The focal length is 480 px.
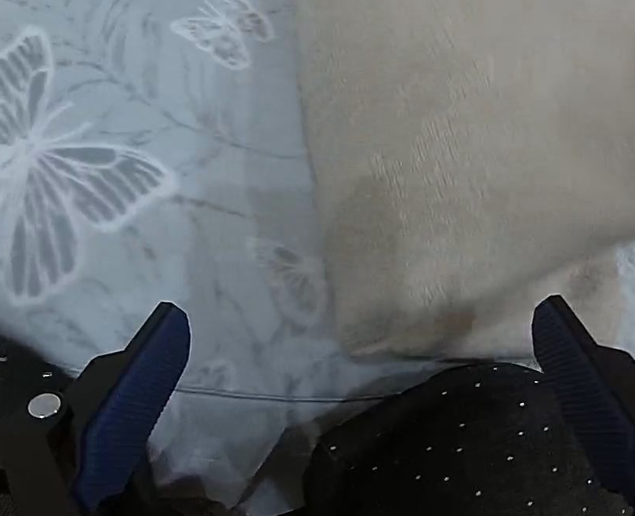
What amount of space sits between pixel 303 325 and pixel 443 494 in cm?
11.6

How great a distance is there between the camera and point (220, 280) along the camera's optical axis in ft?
0.816

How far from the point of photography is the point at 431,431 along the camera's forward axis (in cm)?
24.3

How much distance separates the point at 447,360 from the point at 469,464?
7.1cm

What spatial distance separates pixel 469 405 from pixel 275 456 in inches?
4.53

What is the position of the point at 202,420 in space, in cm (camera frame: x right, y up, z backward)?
(-6.1, -8.7, -24.2)

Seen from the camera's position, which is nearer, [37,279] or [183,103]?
[37,279]

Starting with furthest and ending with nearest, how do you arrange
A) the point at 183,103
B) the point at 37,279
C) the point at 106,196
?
the point at 183,103
the point at 106,196
the point at 37,279

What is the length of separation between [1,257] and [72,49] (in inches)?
5.34

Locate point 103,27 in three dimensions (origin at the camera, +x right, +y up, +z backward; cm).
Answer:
(-14.2, 14.0, -26.3)

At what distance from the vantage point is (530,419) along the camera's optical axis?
230 millimetres

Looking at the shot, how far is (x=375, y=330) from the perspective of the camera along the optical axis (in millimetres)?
232

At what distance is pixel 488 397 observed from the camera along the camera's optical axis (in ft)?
0.804

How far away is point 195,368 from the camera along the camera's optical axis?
23.6cm

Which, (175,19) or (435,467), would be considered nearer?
(435,467)

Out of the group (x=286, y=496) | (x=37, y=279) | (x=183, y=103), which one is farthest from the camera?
(x=286, y=496)

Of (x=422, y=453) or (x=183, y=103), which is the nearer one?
(x=422, y=453)

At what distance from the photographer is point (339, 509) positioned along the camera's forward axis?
0.244 meters

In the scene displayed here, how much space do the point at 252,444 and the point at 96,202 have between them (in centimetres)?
15.5

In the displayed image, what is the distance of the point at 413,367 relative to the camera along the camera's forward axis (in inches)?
10.89

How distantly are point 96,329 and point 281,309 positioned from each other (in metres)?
0.097

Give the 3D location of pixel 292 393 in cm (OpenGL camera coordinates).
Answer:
(-1.4, -7.4, -25.6)

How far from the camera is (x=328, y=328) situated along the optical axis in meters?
0.264
